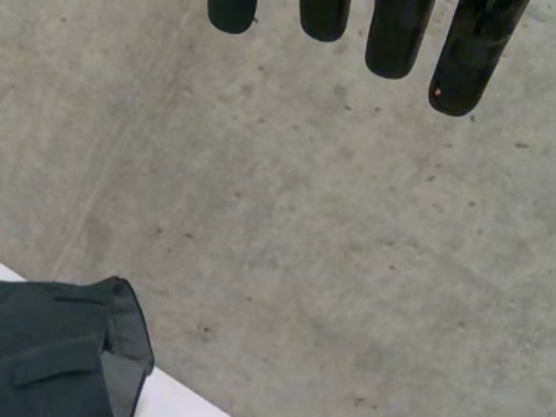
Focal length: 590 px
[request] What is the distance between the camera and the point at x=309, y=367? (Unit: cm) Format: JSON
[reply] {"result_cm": 70.0}
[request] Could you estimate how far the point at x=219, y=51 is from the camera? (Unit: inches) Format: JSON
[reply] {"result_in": 27.0}
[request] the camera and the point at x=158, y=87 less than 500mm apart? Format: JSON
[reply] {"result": false}
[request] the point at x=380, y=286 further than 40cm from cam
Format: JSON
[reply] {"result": true}
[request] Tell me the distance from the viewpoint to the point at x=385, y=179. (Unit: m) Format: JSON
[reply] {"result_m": 0.672}
